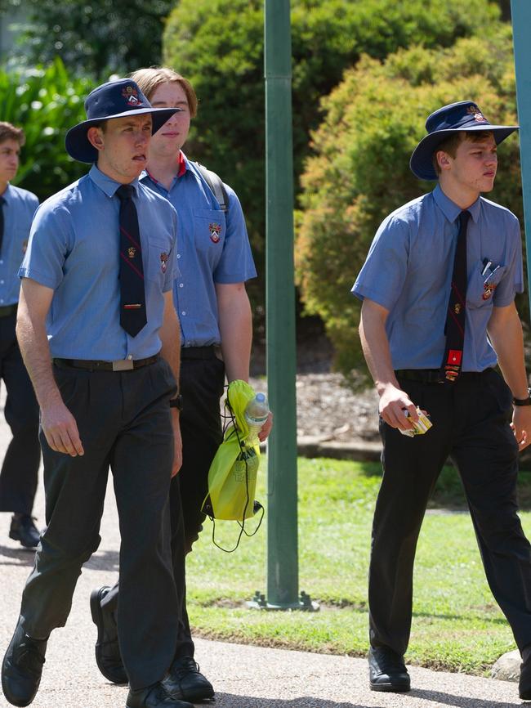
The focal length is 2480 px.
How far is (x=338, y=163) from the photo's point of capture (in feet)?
65.4

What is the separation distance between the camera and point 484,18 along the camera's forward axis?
26.4 meters

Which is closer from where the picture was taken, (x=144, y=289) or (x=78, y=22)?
(x=144, y=289)

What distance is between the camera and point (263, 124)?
27.8 metres

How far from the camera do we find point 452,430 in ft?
29.7

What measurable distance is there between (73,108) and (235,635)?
2247 cm

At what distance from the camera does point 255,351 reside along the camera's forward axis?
31281 mm

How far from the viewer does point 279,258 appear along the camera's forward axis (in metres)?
12.0

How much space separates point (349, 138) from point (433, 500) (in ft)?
9.78

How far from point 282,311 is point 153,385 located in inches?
144

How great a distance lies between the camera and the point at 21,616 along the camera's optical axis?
8.45m

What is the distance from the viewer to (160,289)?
8.49 meters

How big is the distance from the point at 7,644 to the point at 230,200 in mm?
2115

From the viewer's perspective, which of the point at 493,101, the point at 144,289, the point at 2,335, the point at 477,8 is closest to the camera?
the point at 144,289

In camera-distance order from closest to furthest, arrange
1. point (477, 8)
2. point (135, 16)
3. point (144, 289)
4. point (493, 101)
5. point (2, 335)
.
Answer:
point (144, 289)
point (2, 335)
point (493, 101)
point (477, 8)
point (135, 16)

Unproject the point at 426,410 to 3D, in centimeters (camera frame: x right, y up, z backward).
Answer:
(58, -21, -902)

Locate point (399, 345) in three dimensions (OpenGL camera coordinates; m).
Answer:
(0.50, 0.03, -9.20)

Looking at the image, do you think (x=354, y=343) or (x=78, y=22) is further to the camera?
(x=78, y=22)

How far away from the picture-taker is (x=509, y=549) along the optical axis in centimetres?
889

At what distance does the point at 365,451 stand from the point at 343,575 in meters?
7.31

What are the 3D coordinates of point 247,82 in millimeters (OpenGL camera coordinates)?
(-195, 3017, -27578)

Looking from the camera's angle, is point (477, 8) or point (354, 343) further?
point (477, 8)

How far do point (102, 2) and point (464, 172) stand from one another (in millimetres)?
43093
